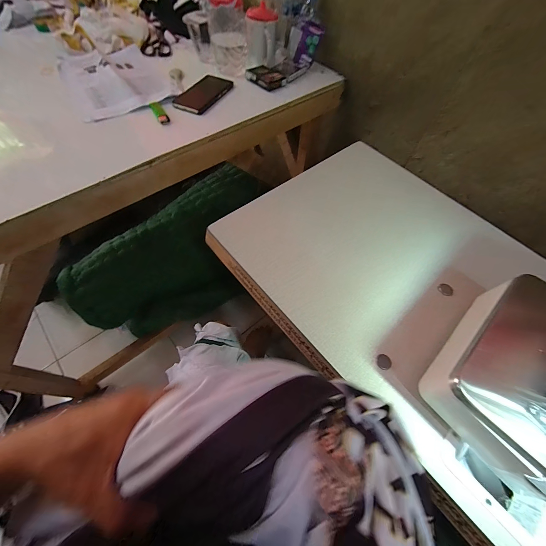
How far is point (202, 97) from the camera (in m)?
0.601
